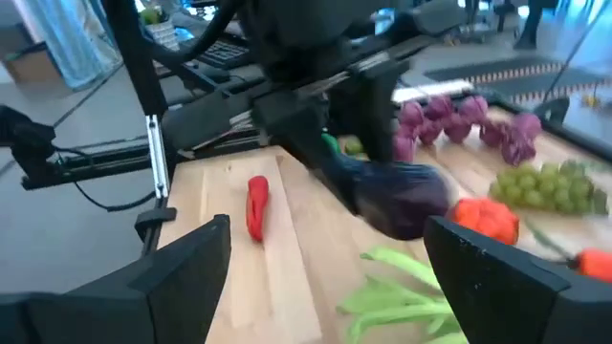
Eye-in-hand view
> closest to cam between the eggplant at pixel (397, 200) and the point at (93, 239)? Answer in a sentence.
From the camera's viewpoint, the closer of the eggplant at pixel (397, 200) and the point at (93, 239) is the eggplant at pixel (397, 200).
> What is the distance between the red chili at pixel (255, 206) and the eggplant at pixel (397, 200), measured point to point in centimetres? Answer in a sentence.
The distance separating the red chili at pixel (255, 206) and the eggplant at pixel (397, 200) is roughly 32.5 centimetres.
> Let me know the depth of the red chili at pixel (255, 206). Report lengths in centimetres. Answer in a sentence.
The estimated depth of the red chili at pixel (255, 206) from the camera is 45.0 centimetres.
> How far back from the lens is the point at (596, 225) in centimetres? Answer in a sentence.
The camera is separated from the point at (596, 225) by 40.8 centimetres.
